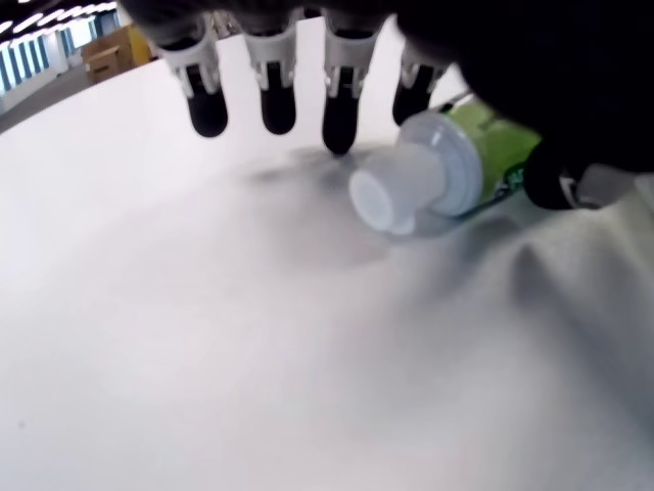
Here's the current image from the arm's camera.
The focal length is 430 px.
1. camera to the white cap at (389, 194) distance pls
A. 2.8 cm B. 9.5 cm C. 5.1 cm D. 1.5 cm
B
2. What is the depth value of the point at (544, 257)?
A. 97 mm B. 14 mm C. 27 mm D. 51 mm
A
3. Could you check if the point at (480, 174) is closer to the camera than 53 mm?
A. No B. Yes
A
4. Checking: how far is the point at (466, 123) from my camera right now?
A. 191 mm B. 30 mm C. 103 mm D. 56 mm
C
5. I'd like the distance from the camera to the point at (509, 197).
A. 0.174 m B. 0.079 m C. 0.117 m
C
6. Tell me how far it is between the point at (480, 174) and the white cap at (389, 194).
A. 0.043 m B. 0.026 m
B
